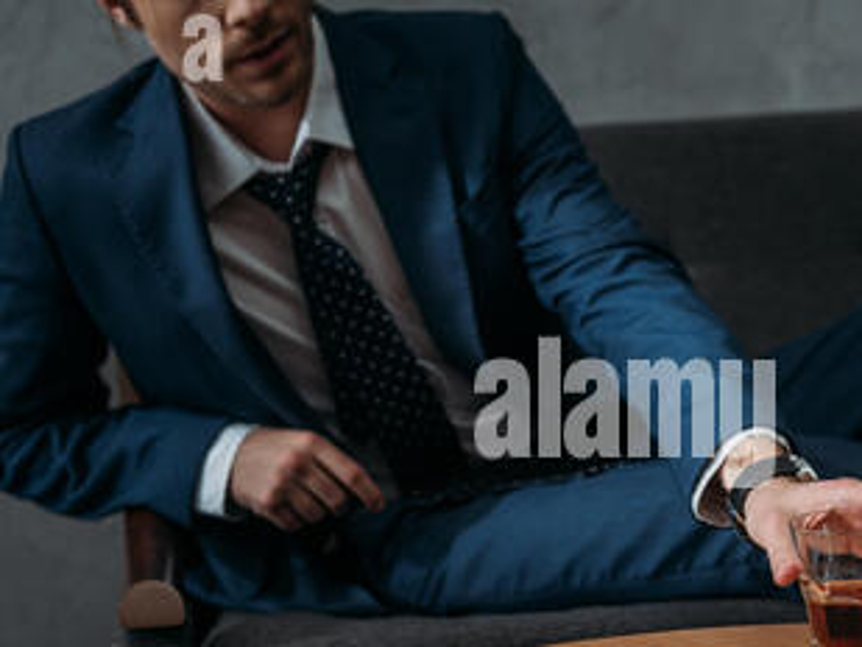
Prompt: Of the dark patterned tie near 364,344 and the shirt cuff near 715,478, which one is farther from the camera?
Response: the dark patterned tie

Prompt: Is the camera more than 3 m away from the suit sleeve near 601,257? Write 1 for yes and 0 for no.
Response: 0

